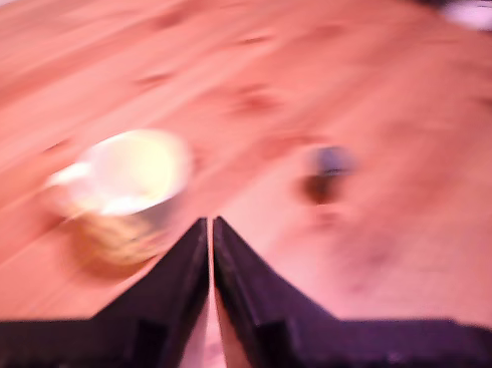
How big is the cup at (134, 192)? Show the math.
Actual span ≈ 13.5 cm
Opposite edges: (83, 229), (190, 153)
Span in pixels = √((190 - 83)² + (229 - 153)²) = 131 px
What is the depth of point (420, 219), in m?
0.42
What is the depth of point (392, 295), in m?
0.37
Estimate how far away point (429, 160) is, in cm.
47.5
